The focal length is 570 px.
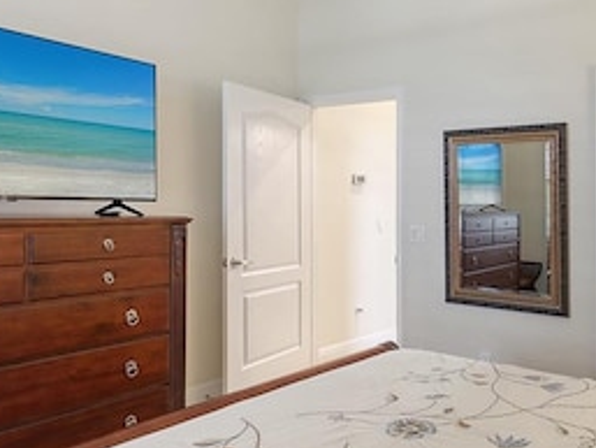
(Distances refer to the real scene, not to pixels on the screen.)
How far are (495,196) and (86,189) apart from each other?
7.12 feet

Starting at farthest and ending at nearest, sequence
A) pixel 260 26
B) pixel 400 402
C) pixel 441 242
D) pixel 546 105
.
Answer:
pixel 260 26
pixel 441 242
pixel 546 105
pixel 400 402

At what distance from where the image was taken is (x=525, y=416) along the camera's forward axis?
1539mm

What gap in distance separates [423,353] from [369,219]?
3110 millimetres

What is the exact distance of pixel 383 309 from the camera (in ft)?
17.9

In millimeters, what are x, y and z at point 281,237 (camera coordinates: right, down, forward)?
(-56, 98, 3988)

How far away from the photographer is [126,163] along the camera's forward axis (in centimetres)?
325

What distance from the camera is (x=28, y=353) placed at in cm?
261

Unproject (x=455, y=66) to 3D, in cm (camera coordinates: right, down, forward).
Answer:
(100, -99, 343)

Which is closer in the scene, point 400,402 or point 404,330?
point 400,402

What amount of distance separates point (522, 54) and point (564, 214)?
0.98 m

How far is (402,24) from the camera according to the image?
371 cm

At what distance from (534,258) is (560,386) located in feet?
4.76

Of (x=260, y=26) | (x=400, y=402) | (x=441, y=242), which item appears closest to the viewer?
(x=400, y=402)

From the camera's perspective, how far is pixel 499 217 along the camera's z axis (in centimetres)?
329

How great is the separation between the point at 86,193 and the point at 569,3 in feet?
8.90

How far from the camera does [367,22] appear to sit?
391cm

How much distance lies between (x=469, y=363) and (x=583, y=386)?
47cm

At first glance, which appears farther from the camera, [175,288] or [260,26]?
[260,26]

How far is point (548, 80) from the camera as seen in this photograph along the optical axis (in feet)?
9.82

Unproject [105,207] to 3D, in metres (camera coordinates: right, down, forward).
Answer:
(-0.92, -0.08, 3.28)

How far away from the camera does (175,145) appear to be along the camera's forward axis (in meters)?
3.79
